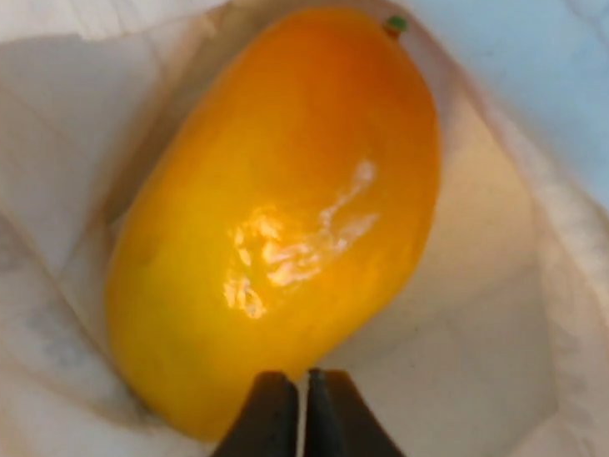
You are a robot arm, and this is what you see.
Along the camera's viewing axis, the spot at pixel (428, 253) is 20.0 cm out.
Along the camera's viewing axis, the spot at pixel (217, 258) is 16.7 cm out.
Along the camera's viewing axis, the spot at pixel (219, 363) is 17.4 cm out.
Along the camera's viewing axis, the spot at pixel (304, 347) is 17.3 cm out.
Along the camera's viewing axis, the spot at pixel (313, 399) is 10.4 cm out.
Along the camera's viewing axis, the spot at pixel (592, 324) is 19.0 cm out.
